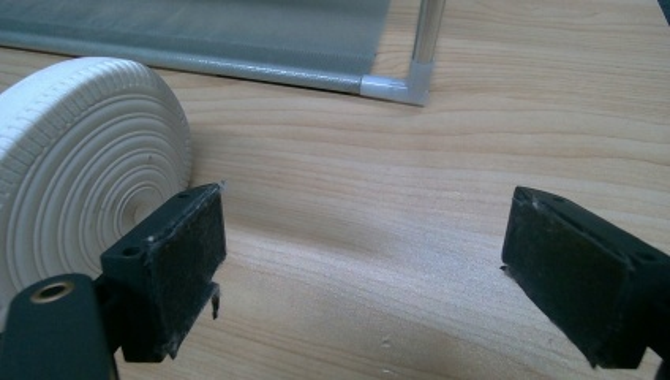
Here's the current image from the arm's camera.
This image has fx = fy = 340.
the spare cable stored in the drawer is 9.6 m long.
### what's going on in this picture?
a pair of black gripper jaws is open over a light wood-grain surface, with a round white ribbed object on the left and a grey panel with a shiny frame at the top.

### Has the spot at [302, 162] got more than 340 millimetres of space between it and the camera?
No

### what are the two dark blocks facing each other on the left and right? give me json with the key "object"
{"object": "gripper jaws"}

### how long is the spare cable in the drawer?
the spare cable is 9.6 m long.

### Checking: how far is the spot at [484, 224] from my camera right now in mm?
147 millimetres

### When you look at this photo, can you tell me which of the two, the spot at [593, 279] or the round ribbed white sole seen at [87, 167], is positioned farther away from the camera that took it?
The round ribbed white sole seen at [87, 167]

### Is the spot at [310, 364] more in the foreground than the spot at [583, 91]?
Yes

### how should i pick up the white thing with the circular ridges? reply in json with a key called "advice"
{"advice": "grip it gently by opposite sides of its rim and don't squeeze too hard, since it's not clear how soft it is"}

